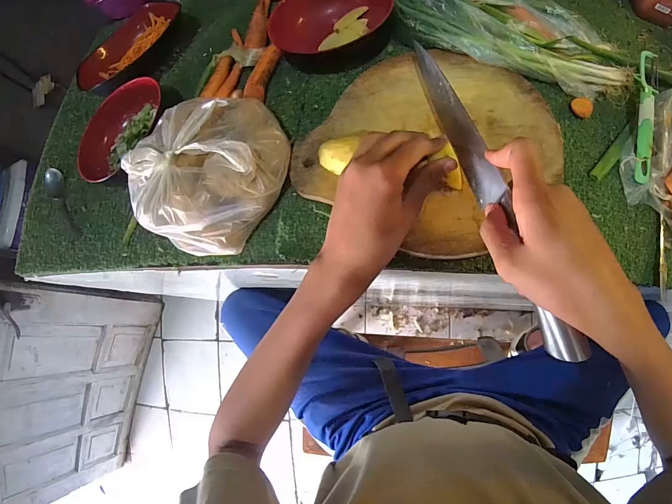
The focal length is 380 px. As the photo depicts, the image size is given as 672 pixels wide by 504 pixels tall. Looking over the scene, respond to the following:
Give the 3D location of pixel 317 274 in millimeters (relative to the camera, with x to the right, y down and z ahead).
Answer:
(-15, 18, 316)

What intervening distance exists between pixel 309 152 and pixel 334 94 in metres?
0.087

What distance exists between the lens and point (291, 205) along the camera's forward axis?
0.384 m

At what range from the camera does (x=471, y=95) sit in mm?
353

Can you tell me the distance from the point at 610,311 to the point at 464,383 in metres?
0.364

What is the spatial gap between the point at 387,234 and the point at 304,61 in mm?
282

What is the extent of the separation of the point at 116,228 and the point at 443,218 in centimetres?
39.7

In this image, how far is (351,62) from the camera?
414 mm

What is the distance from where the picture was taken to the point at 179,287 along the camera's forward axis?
1.496 metres

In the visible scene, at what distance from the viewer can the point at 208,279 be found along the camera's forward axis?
154.4 cm

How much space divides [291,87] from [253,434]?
1.251 ft

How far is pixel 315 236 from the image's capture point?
0.372m

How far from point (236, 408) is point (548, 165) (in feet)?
1.255

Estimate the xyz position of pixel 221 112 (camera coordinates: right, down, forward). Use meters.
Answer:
(-0.120, -0.140, 0.350)

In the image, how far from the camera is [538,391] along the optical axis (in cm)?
48.1

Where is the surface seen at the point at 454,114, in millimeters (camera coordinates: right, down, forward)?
(95, -121, 299)

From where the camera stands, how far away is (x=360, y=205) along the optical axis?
0.950 ft

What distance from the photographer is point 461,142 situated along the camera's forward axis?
12.05 inches
